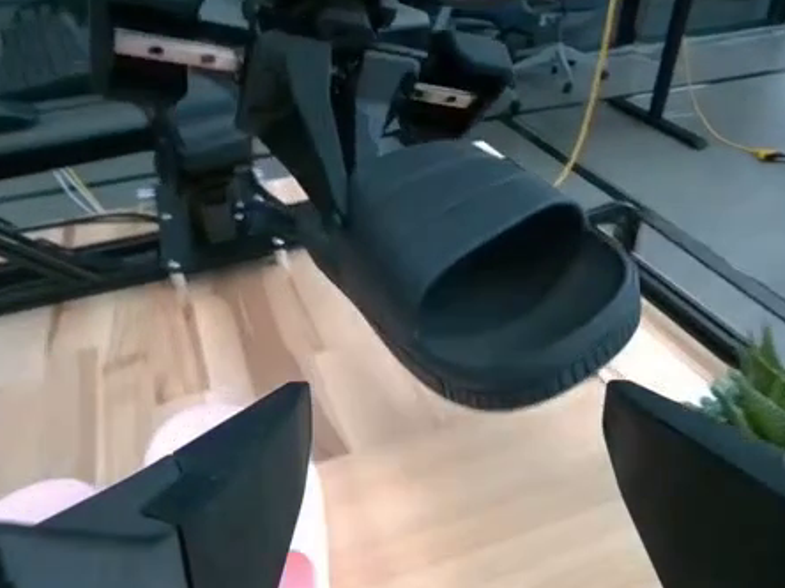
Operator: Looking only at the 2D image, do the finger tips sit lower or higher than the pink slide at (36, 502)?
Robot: higher
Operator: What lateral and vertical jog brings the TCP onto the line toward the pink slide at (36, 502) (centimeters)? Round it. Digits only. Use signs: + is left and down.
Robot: 20, 14
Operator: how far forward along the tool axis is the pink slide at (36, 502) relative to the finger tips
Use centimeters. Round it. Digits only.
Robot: 14
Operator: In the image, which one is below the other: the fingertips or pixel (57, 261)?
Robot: the fingertips
